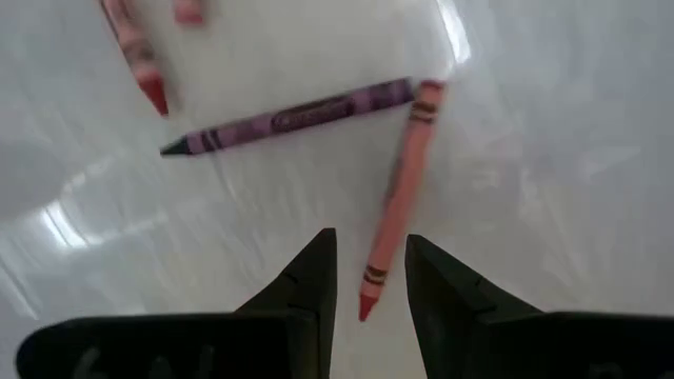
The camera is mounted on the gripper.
- From where the fingers are now, what move reaches the purple crayon seen at column 380, row 96? Give all three directions. Give it in cm. Round it. Reply in plain English.
- Along the gripper's own axes, the purple crayon seen at column 380, row 96 is offset from the fingertips by 0 cm right, 5 cm up and 2 cm forward.
- From where the fingers are now, what move reaches the red crayon seen at column 408, row 170? Give all three directions. Give it in cm. Round it. Reply in plain English.
- Along the gripper's own axes, the red crayon seen at column 408, row 170 is offset from the fingertips by 1 cm right, 2 cm up and 2 cm forward.
